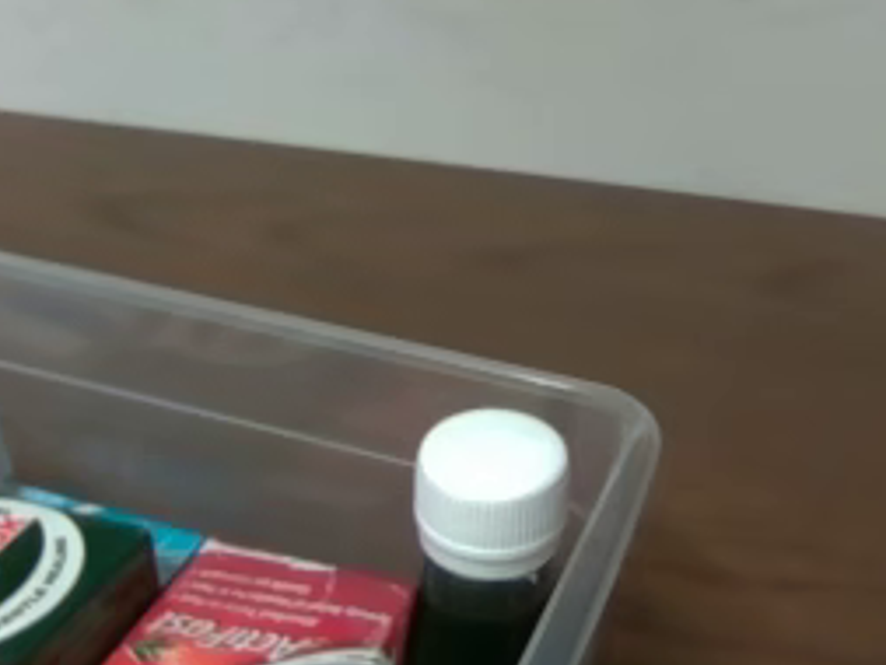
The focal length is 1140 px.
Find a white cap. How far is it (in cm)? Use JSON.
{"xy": [492, 453], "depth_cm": 21.6}
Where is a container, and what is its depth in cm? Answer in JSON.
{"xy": [211, 414], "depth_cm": 31.0}
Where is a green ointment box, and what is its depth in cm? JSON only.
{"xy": [15, 579], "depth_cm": 26.0}
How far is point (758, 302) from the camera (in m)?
0.514
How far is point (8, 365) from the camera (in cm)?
31.5
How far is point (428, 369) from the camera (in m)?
0.285
